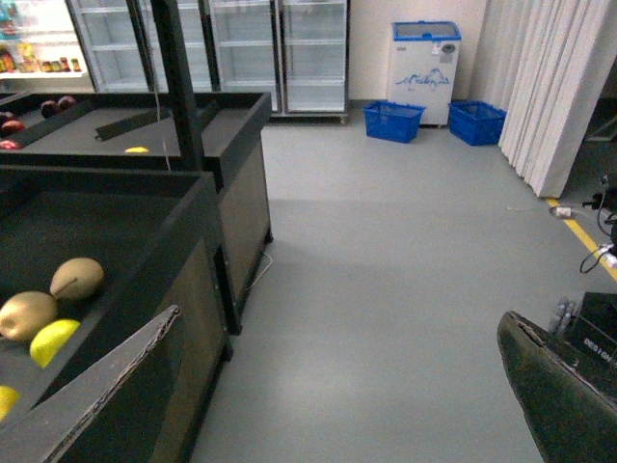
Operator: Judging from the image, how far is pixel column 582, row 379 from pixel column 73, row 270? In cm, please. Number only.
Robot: 83.2
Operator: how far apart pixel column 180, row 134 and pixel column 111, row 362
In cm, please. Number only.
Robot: 97.0
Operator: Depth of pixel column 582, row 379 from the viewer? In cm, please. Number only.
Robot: 7.2
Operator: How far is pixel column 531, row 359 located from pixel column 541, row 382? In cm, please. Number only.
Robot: 0.5
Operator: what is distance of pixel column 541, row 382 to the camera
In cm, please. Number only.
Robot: 8.3
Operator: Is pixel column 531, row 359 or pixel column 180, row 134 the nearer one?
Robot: pixel column 531, row 359
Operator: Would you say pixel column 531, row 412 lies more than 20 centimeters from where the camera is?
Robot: No
